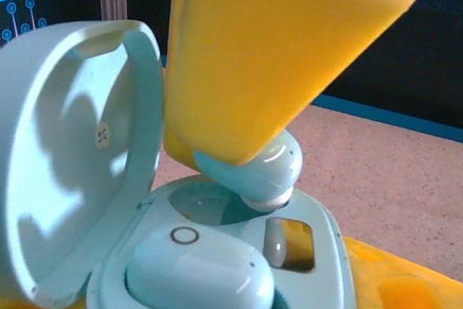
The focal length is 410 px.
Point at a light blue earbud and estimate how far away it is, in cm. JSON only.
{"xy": [196, 274], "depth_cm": 5.3}
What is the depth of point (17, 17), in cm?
67.1
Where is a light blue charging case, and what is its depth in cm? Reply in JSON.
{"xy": [53, 207], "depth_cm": 6.6}
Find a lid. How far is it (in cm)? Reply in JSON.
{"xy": [57, 146], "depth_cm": 6.5}
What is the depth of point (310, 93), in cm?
6.2
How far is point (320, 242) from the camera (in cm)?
6.9
